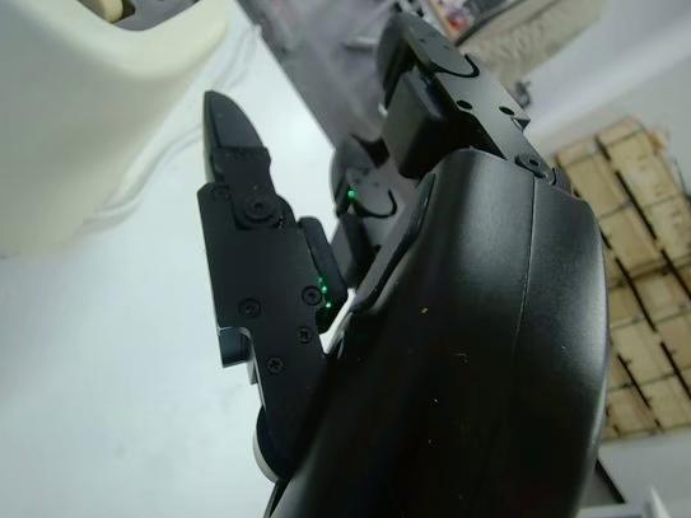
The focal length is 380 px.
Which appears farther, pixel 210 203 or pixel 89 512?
pixel 89 512

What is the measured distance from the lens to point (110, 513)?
0.194 m

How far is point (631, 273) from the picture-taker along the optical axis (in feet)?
7.153

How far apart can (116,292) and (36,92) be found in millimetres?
139

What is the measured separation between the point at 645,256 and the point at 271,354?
103.81 inches

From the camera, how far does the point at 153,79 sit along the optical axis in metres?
0.137

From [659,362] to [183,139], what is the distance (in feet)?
9.000

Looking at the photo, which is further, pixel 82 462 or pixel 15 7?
pixel 82 462

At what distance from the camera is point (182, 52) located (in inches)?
5.75

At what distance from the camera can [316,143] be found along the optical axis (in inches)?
19.62

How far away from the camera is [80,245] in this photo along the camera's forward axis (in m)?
0.228

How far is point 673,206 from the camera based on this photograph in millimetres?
2015

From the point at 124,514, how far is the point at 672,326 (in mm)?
2708

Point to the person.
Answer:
(538, 9)

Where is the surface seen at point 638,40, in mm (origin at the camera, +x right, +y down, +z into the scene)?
(1868, -1396, 2383)

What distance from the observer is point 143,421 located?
221mm

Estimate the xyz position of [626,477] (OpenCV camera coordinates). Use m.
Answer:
(1.741, 1.354, 2.444)
